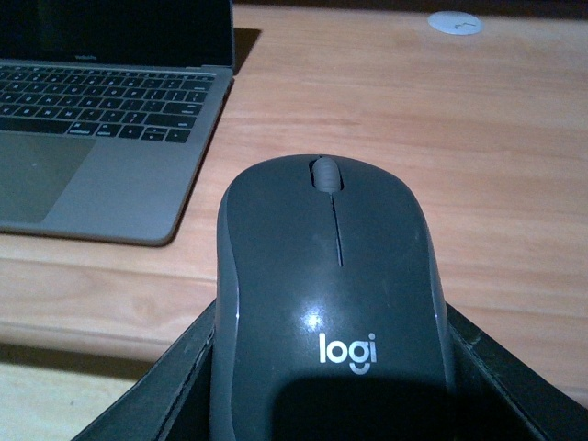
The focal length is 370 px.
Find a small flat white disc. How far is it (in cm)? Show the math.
Location: (455, 22)
Edges: (428, 23), (482, 23)
Span in the image = 482 - 428 = 54 px
Actual span: about 6.8 cm
Depth = focal length * actual span / span in the image = 370 * 6.8 / 54 = 46.6 cm
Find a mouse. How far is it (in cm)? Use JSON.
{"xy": [331, 277], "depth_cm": 7.9}
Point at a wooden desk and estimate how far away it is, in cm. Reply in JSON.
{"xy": [459, 156], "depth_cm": 28.4}
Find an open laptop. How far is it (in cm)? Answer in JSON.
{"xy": [102, 138], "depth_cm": 28.0}
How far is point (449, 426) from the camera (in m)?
0.072
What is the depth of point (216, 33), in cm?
33.5
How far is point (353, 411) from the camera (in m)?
0.067
